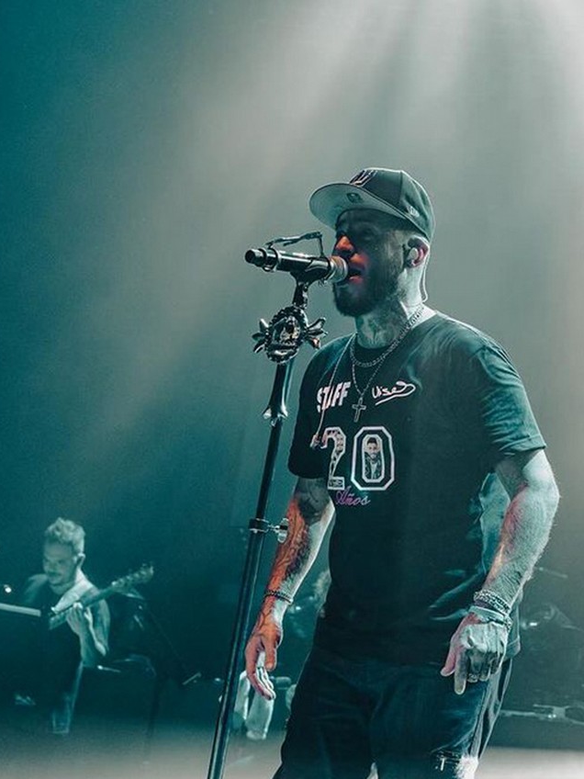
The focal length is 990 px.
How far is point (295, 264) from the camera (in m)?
2.371
